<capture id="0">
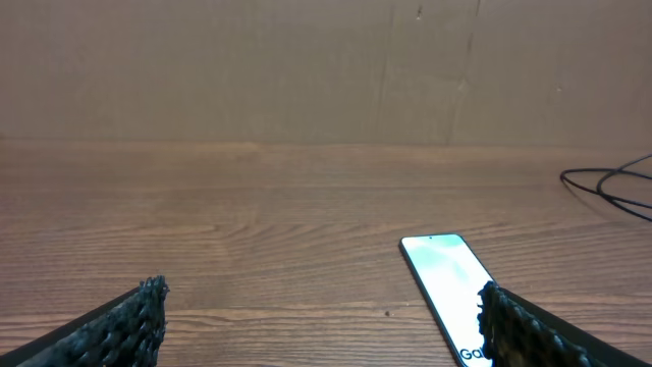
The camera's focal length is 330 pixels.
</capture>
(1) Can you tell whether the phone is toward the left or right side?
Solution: right
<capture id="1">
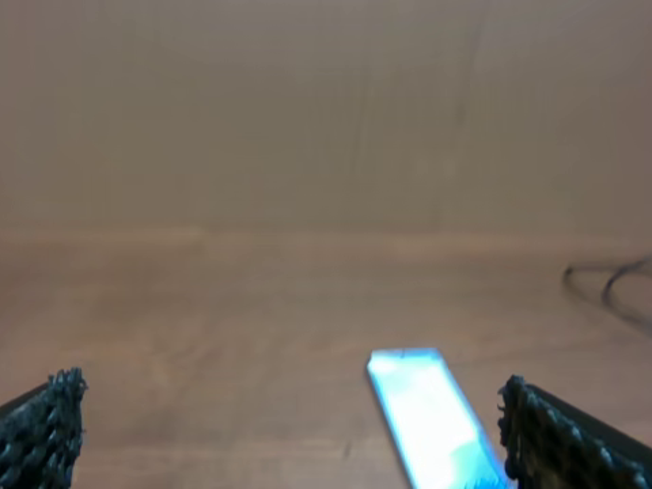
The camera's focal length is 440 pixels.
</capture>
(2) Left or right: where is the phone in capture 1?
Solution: right
